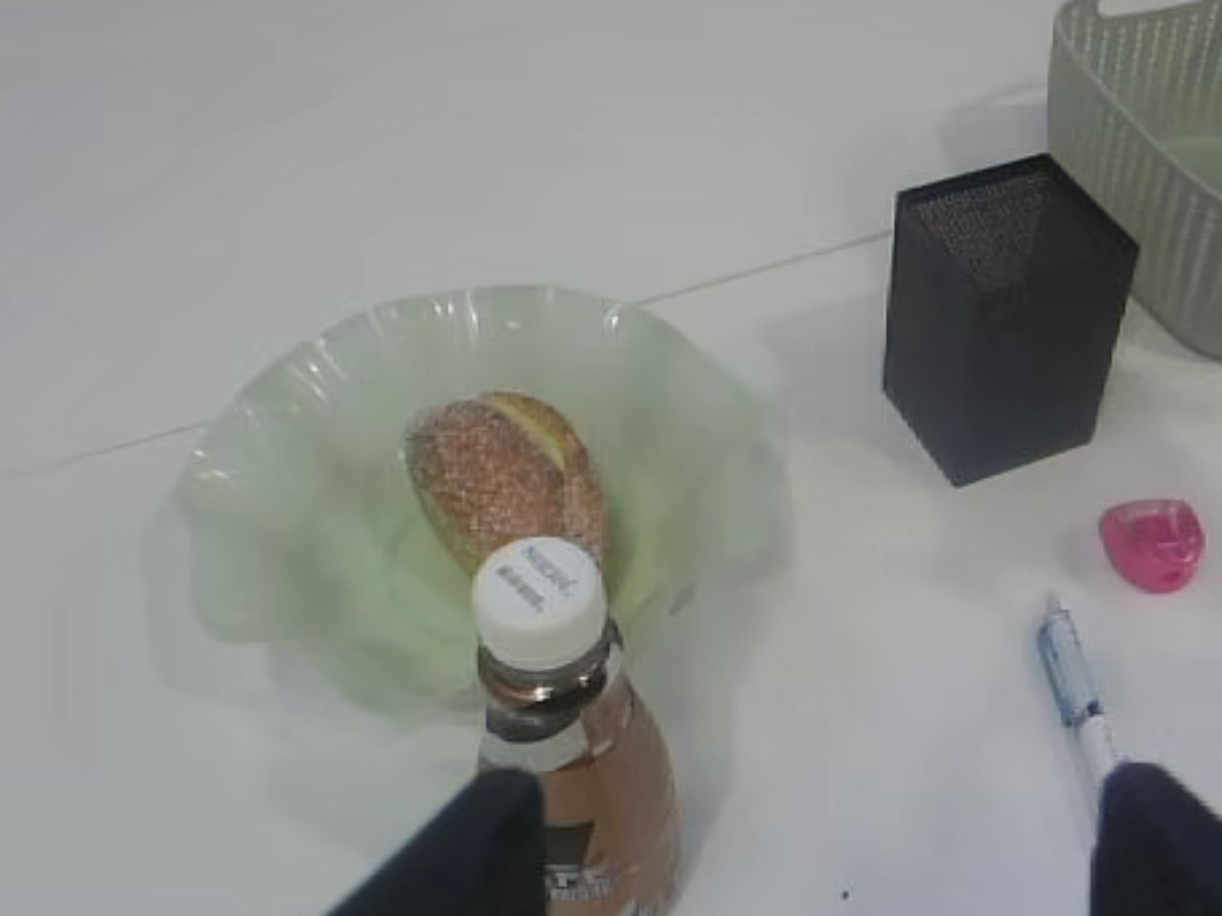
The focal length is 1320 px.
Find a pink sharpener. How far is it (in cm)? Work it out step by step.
Location: (1153, 541)
Edge pixels: (1105, 546), (1204, 546)
Span in the image = 1204 - 1105 = 99 px
Actual span ≈ 3.9 cm
Distance = focal length × actual span / span in the image = 1320 × 3.9 / 99 = 52.0 cm
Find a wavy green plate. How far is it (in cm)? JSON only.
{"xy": [318, 557], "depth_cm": 52.3}
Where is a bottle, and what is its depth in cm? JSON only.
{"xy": [568, 718], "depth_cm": 34.6}
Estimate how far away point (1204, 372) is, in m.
0.63
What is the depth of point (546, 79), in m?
0.79
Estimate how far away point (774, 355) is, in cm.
63.1
